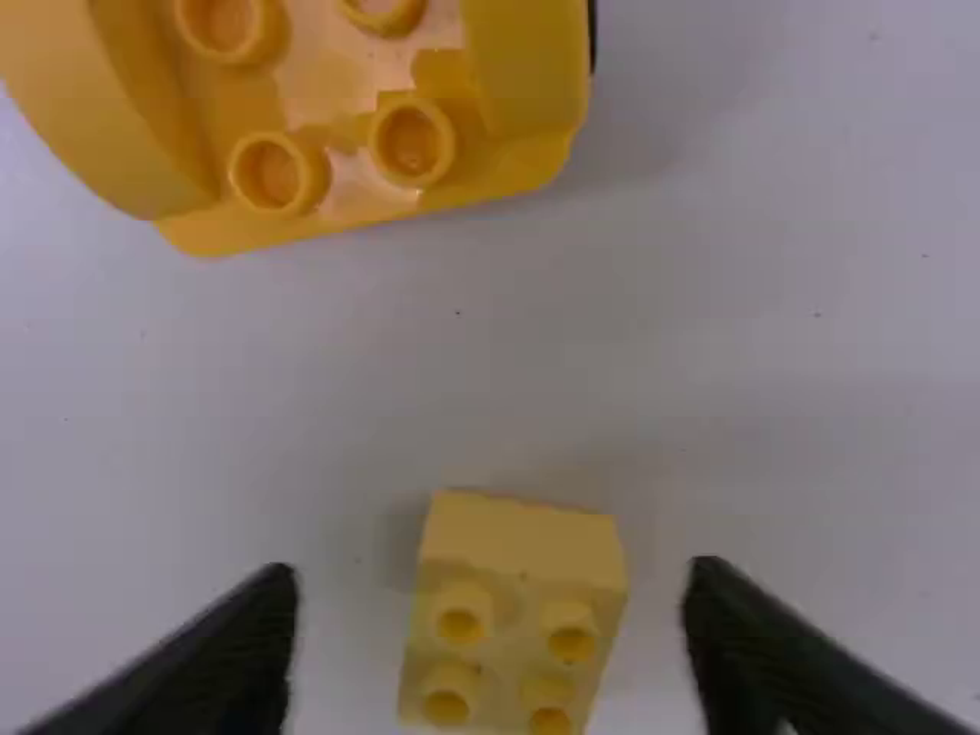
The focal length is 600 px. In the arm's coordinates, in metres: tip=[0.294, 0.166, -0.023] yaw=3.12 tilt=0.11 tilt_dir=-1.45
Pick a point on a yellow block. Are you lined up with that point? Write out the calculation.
Yellow block: at (518, 538)
Where the gripper would land: (496, 594)
Offset right in the picture: about 0.004 m
Offset up in the picture: about 0.008 m
Picture right, in the arm's axes = (cos(yaw), sin(yaw)) = (cos(3.12), sin(3.12)) = (-1.000, 0.022)
Picture up, in the arm's axes = (-sin(yaw), cos(yaw)) = (-0.022, -1.000)
Move = offset right * picture right + offset up * picture up = 0.004 * (-1.000, 0.022) + 0.008 * (-0.022, -1.000) = (-0.004, -0.008) m
Goal = tip + move = (0.294, 0.166) + (-0.004, -0.008) = (0.290, 0.158) m
Distance to move = sqrt((-0.004)^2 + (-0.008)^2) = 0.009 m
Lined up (within 0.02 m)? 0.009 < 0.02, so yes
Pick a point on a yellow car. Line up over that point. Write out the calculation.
Yellow car: at (360, 193)
Where the gripper would land: (496, 594)
Offset right in the picture: about -0.014 m
Offset up in the picture: about 0.061 m
Picture right, in the arm's axes = (cos(yaw), sin(yaw)) = (cos(3.12), sin(3.12)) = (-1.000, 0.022)
Picture up, in the arm's axes = (-sin(yaw), cos(yaw)) = (-0.022, -1.000)
Move = offset right * picture right + offset up * picture up = -0.014 * (-1.000, 0.022) + 0.061 * (-0.022, -1.000) = (0.013, -0.061) m
Goal = tip + move = (0.294, 0.166) + (0.013, -0.061) = (0.307, 0.105) m
Distance to move = sqrt(0.013^2 + (-0.061)^2) = 0.062 m
Already lined up (within 0.02 m)? 0.062 >= 0.02, so no
